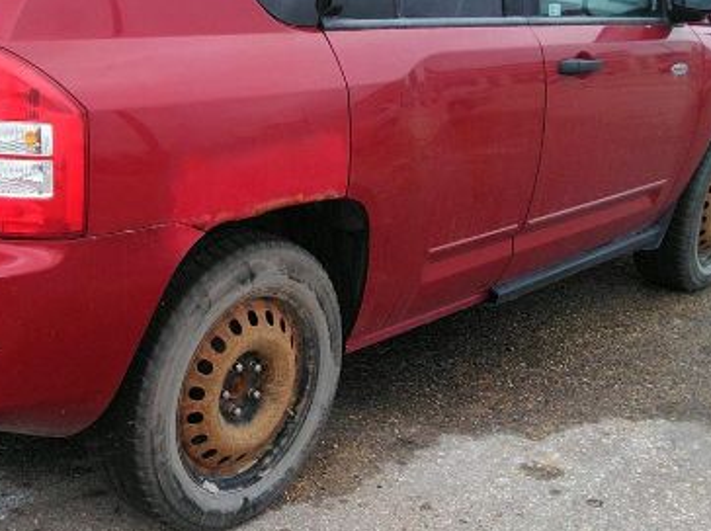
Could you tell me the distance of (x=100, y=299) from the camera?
2.51 meters

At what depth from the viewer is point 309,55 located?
2918 mm

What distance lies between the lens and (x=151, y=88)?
2517 mm

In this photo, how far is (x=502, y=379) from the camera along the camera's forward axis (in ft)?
13.9

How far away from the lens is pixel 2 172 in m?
2.35

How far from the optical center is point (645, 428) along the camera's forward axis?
4007 mm

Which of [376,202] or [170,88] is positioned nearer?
[170,88]

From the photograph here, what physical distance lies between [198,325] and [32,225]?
1.77 feet

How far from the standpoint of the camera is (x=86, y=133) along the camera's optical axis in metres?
2.38

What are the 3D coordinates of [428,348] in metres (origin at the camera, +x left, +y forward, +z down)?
(-0.26, 4.43, 0.30)

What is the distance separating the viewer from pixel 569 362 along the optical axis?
4455 mm

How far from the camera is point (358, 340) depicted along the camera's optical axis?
137 inches

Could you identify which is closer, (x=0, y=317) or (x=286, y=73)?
(x=0, y=317)

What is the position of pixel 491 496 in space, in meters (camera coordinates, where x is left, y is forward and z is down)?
(-0.37, 3.43, 0.65)

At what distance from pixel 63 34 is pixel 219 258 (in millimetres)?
691

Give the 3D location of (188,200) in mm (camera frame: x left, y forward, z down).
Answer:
(374, 2627, -147)

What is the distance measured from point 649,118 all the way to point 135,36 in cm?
237

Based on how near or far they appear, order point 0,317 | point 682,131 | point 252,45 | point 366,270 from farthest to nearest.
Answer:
point 682,131
point 366,270
point 252,45
point 0,317

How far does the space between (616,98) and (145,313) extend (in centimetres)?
212

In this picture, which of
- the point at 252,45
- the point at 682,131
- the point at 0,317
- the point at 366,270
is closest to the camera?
the point at 0,317

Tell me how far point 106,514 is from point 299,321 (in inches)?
28.5

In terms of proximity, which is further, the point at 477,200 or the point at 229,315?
the point at 477,200

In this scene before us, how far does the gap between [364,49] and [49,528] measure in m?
1.47
